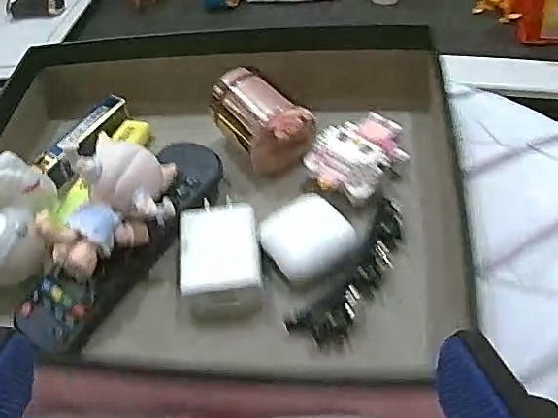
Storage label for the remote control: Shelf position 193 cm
Question: Check whether the width of the charger at (219, 263) is under 0.02 meters. (Y/N)
Answer: N.

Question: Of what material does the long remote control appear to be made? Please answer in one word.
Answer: Plastic

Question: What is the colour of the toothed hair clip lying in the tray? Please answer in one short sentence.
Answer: The hair clip is black.

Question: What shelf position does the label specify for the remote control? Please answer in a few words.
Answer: 193 cm

Question: What would the charger at (219, 263) measure tip to tip?
Answer: Around 0.06 meters.

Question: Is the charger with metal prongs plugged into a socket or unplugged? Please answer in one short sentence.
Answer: The charger is unplugged.

